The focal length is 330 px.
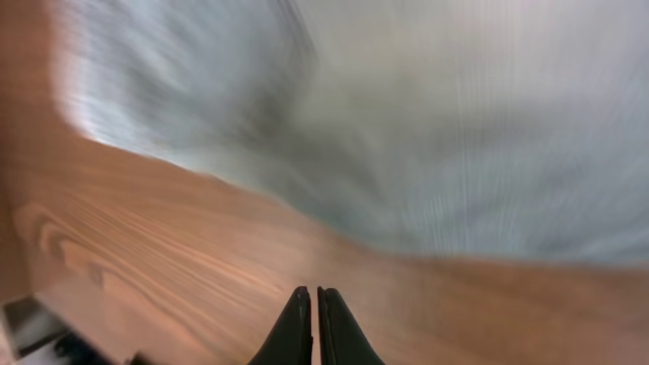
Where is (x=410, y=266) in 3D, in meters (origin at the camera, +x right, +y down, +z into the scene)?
(0.058, 0.056, 0.216)

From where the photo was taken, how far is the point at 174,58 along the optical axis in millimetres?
285

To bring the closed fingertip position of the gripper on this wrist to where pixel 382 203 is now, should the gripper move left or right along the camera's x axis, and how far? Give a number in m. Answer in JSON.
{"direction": "right", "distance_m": 0.040}

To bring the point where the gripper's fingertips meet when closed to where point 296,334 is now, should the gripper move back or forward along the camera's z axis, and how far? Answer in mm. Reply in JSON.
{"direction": "back", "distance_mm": 30}

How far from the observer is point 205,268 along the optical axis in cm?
33.3

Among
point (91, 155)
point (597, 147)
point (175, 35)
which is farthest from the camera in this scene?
point (91, 155)

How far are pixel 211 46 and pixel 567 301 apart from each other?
291mm

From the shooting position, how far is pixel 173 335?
0.40 metres

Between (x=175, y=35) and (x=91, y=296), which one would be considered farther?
(x=91, y=296)

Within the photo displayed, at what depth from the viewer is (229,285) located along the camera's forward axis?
32.0cm

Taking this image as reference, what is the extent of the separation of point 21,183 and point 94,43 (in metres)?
0.38

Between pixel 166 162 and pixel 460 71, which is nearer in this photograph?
pixel 460 71

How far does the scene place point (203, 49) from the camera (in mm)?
265

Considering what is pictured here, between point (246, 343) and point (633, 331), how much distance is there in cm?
29.5

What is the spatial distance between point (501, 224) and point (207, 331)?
0.32 metres

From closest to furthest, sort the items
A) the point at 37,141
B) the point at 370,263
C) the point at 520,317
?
the point at 520,317 → the point at 370,263 → the point at 37,141

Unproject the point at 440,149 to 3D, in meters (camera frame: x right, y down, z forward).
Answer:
(0.068, -0.018, 0.188)

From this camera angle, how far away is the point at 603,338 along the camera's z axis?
168mm

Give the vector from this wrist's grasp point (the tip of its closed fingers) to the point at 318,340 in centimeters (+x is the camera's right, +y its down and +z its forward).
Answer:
(-0.2, 9.8, 17.9)

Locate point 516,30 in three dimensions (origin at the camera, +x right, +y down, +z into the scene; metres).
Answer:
(0.094, -0.073, 0.157)

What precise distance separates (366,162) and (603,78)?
0.405 feet

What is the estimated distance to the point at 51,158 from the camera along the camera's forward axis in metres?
0.47

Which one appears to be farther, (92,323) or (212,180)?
(92,323)

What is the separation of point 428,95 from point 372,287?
136 mm

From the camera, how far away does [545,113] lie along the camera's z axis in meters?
0.16

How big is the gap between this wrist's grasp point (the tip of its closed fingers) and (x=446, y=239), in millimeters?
129

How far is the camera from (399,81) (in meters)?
0.19
